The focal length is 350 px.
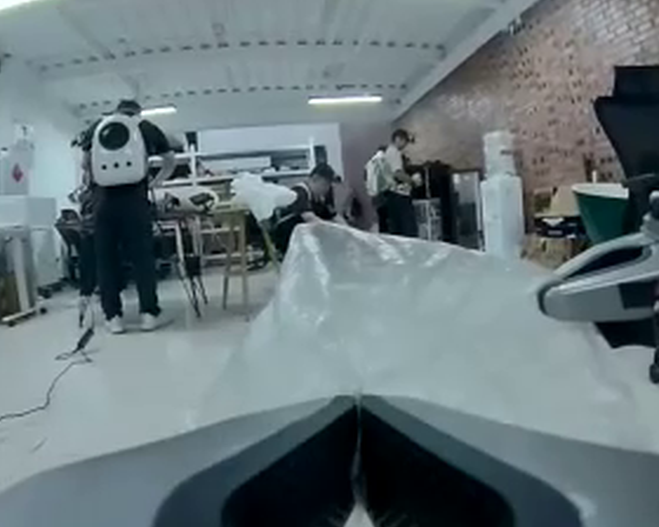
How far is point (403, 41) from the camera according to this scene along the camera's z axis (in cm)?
418.5

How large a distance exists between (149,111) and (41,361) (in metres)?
4.518

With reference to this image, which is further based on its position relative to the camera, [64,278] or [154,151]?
[64,278]

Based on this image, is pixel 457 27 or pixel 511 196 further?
pixel 457 27

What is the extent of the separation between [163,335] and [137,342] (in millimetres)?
157

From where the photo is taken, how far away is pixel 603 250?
0.236 metres

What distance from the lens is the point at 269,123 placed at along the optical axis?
5.255 meters

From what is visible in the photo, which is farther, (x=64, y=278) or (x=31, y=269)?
(x=64, y=278)

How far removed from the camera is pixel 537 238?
255.5 cm

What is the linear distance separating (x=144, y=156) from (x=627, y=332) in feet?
7.433

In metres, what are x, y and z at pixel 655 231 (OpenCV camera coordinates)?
(0.251, -0.020, 0.211)

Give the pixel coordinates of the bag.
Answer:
(420, 314)

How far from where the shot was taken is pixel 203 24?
3470mm

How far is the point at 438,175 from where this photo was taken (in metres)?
4.378

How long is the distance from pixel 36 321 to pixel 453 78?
209.02 inches

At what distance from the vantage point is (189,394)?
1.251m

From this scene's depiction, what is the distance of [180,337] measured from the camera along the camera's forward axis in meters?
1.967

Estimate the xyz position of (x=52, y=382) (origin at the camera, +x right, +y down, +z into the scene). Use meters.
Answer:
(-1.224, 0.542, 1.358)
